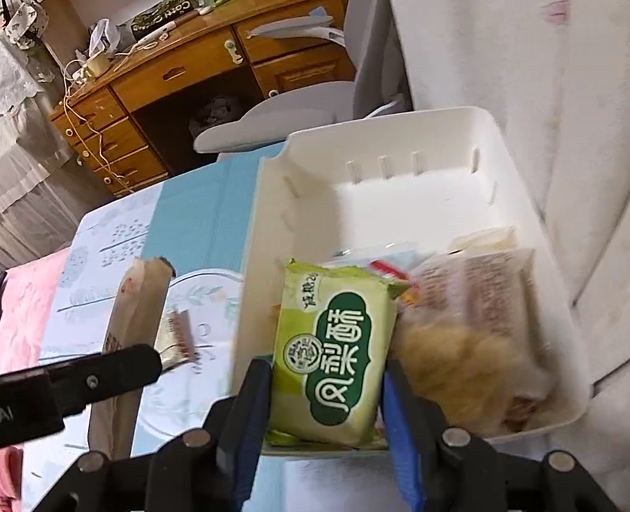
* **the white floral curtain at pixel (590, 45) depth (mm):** 99
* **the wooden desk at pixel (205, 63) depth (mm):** 997
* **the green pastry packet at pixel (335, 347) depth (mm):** 116
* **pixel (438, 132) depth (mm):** 360
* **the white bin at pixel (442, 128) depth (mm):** 354
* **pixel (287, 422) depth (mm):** 107
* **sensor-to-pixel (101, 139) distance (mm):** 1180
